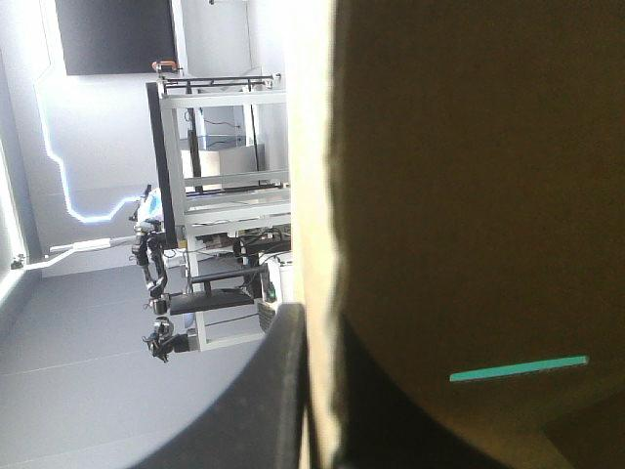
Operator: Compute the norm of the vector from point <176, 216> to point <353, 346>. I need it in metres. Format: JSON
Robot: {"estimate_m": 2.53}
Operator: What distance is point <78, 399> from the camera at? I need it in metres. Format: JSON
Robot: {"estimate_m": 3.10}
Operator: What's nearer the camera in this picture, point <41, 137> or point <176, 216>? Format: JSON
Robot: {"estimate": "point <176, 216>"}
